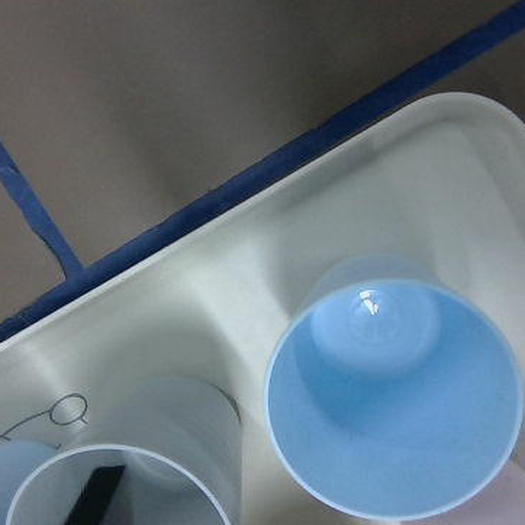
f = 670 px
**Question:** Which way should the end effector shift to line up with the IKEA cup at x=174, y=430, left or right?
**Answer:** left

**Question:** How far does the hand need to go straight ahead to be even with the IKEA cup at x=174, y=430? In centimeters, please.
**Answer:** 6.5 cm

